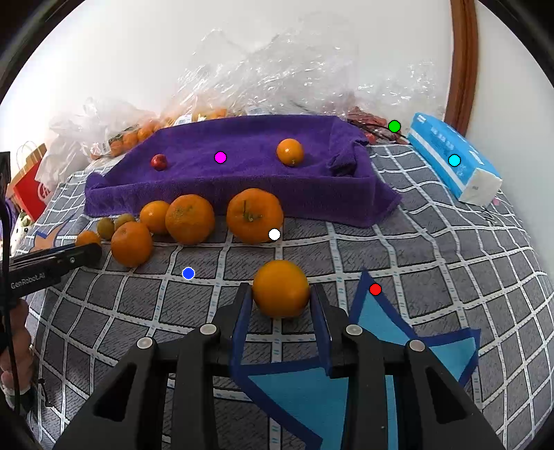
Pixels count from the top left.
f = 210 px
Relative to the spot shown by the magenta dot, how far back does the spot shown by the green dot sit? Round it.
~6 centimetres
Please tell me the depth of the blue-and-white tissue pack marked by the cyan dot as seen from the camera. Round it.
~19 centimetres
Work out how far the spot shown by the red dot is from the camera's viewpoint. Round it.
~13 centimetres
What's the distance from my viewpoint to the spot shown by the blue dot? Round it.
~15 centimetres
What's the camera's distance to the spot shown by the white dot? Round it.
~16 centimetres
